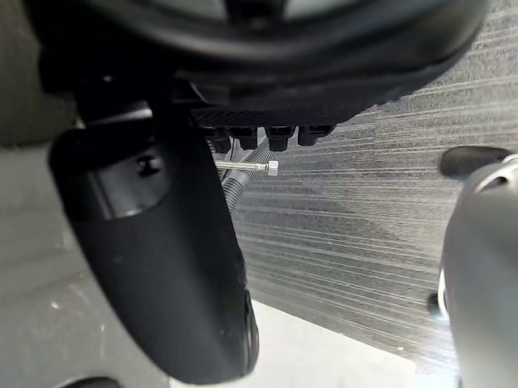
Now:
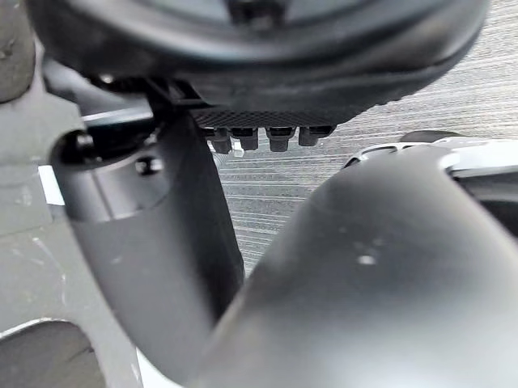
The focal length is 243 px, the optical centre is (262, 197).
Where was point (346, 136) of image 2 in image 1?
[381, 149]
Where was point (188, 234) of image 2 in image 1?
on the gripper
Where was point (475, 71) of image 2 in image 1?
out of view
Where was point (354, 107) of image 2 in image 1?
on the gripper
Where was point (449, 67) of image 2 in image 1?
on the gripper
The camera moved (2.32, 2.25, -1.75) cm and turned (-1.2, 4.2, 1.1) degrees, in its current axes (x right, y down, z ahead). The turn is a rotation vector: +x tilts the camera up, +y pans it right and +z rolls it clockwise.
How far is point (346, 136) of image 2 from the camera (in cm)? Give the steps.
In image 1: (381, 149)
Lens distortion: small
Corrected for the turn = (381, 149) rotated by (1.2, -4.2, -1.1) degrees = (359, 143)
Parallax in x = 359 − 346 = 13 px
Pixels from centre = 359 − 262 = 97 px
Depth = (focal length × move right − pixels from centre × move ahead) ÷ parallax = (243 × 2.32 − 97 × (-1.75)) ÷ 13 = (563.76 − (-169.75)) ÷ 13 = 733.51 ÷ 13 = 56.4 cm
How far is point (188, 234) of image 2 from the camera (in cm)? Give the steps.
In image 1: it moves with the camera, so can't triangulate
Estimated depth ≈ 5.6 cm
